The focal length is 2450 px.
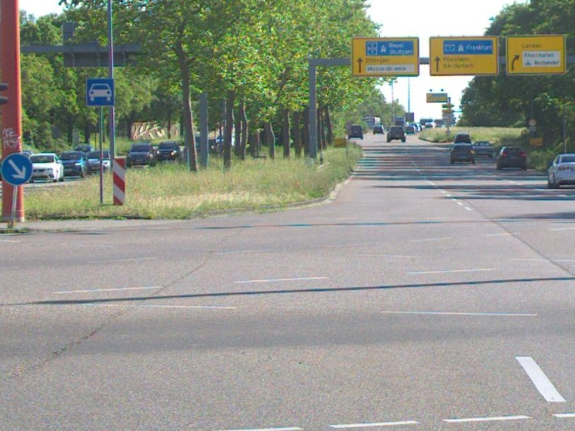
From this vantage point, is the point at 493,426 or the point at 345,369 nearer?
the point at 493,426

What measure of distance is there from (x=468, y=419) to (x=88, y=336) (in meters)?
6.32

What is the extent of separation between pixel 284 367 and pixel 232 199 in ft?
124

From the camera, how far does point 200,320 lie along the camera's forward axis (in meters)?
21.4

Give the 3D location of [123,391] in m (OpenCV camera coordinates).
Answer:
(-1.03, 1.10, 15.52)

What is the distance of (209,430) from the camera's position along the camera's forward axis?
1354 centimetres

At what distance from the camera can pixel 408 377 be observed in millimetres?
16601

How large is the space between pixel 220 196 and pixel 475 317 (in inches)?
1293

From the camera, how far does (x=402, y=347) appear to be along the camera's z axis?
744 inches

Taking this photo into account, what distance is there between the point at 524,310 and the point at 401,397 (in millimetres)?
7649

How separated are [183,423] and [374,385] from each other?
2317mm

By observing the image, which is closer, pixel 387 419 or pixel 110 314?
pixel 387 419

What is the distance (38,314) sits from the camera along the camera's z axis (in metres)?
22.2

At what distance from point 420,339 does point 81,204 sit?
108 feet

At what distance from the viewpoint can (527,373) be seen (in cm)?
1667

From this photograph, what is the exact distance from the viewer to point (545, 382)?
16.2 metres

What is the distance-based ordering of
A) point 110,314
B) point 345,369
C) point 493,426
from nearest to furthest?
point 493,426, point 345,369, point 110,314

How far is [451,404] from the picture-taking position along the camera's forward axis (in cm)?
1477

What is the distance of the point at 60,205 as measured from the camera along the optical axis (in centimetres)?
5199

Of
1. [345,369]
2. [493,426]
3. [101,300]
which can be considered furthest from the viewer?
[101,300]

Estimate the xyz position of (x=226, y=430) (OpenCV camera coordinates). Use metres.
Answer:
(-0.34, 1.18, 13.49)

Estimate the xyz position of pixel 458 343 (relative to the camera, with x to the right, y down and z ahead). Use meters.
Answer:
(1.34, 1.00, 19.18)
